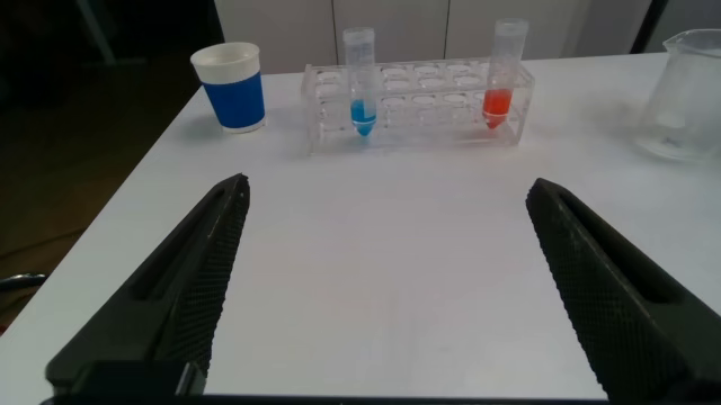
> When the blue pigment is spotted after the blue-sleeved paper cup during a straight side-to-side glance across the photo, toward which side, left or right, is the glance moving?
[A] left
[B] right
[B] right
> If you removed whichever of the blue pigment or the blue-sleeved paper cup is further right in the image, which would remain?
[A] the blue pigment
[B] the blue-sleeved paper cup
[B] the blue-sleeved paper cup
